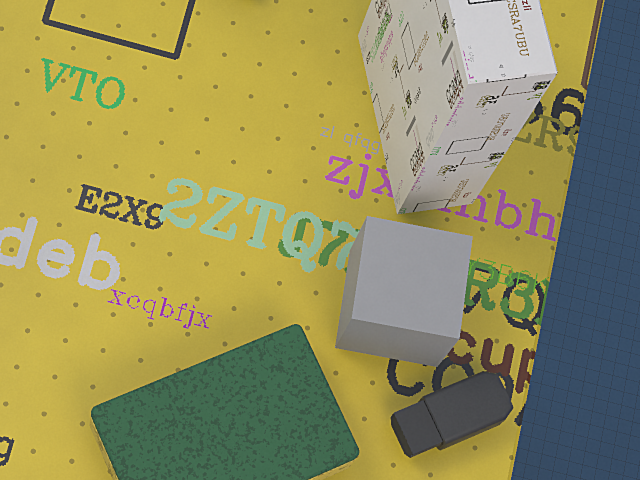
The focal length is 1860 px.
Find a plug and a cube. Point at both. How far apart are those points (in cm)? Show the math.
Plug: at (452, 414), depth ≈ 84.6 cm
Cube: at (404, 292), depth ≈ 82.7 cm
Difference in the image plane ≈ 6.0 cm
Depth difference = 84.6 − 82.7 = 1.9 cm
Total distance = √(difference in the image plane² + depth difference²) = √(6.0² + 1.9²) = 6.3 cm
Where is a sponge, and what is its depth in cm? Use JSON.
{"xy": [230, 419], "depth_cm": 82.0}
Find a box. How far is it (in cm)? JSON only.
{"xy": [452, 90], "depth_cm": 76.8}
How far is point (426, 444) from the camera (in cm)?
84.1
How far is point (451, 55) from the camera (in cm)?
76.2
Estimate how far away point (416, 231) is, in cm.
83.7
